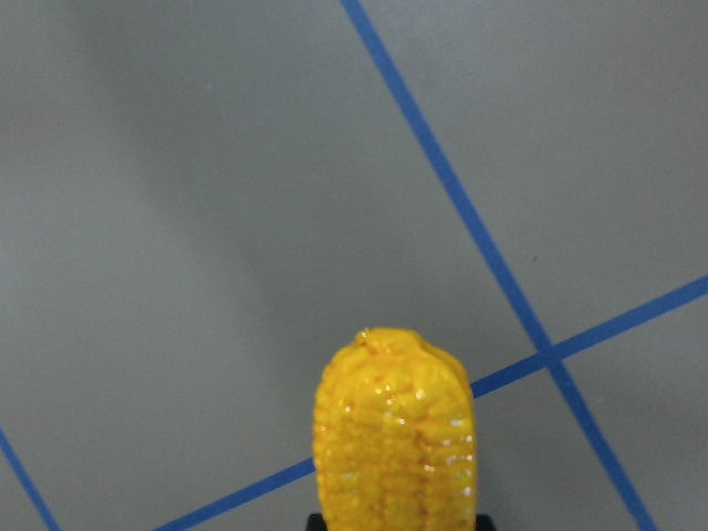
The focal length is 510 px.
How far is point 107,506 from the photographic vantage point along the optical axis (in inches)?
15.09

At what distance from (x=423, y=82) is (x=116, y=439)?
330 mm

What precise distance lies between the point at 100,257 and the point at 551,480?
33.7cm

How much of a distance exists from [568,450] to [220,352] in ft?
0.767

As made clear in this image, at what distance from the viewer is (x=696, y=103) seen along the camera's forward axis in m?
0.282

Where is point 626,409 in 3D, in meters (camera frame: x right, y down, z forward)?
(0.164, 0.088, 0.306)

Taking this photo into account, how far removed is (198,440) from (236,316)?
0.314ft

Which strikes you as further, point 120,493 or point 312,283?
point 120,493

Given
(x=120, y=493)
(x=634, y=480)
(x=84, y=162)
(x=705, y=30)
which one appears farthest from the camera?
(x=120, y=493)

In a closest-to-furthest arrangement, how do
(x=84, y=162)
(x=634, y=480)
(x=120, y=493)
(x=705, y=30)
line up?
(x=705, y=30)
(x=634, y=480)
(x=84, y=162)
(x=120, y=493)

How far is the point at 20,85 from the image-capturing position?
0.361 m

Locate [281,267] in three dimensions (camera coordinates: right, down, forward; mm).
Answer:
(-48, 2, 338)

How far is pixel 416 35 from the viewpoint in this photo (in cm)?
30.6

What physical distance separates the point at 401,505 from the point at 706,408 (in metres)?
0.216

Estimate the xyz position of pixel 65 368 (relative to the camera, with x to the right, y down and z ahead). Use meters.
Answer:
(-0.214, 0.078, 0.378)

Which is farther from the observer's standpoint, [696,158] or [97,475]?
[97,475]

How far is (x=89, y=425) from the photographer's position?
379mm

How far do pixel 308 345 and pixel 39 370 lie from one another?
0.212 metres

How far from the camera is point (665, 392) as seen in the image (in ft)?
0.986

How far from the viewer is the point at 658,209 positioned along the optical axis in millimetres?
291

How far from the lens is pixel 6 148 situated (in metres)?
0.368

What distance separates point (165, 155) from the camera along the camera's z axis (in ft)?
1.131

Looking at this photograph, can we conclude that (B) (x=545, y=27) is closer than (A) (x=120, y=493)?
Yes
